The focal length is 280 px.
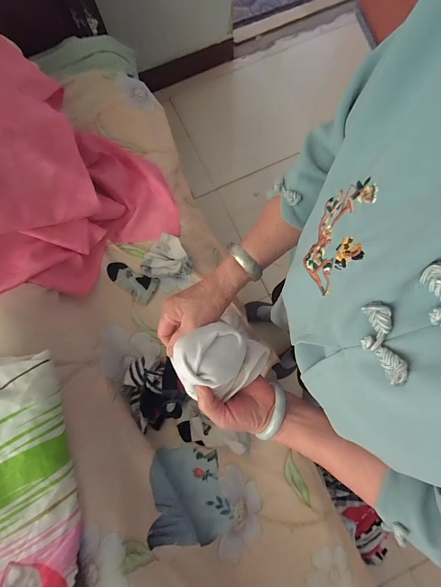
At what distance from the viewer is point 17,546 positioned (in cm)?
40.0

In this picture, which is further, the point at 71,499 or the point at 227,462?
the point at 227,462

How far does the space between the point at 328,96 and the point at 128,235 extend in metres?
1.528

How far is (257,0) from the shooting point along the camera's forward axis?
1.518 metres

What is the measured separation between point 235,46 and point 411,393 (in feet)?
6.115

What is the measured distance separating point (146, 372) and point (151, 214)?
424 mm

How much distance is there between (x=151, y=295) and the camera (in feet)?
2.433

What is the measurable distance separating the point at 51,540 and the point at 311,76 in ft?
6.801

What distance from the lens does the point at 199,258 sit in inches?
30.41

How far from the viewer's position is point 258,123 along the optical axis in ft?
5.316

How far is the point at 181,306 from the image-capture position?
356mm

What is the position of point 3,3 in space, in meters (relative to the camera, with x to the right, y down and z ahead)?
(-0.663, -0.887, 0.862)

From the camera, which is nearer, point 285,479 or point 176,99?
point 285,479

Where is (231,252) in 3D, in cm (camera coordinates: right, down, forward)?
(1.4, -5.3, 36.1)

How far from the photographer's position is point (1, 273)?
0.590 metres

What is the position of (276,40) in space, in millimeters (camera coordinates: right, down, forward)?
(295, -1323, 1475)

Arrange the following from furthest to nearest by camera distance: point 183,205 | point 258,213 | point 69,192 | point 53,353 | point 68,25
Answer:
1. point 258,213
2. point 68,25
3. point 183,205
4. point 69,192
5. point 53,353

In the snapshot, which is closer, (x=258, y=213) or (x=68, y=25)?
(x=68, y=25)

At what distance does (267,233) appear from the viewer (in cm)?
34.9

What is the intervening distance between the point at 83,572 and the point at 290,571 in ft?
1.490

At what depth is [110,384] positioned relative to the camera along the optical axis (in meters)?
0.639

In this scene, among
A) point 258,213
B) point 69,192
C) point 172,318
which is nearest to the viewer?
point 172,318

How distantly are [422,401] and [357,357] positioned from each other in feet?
0.155
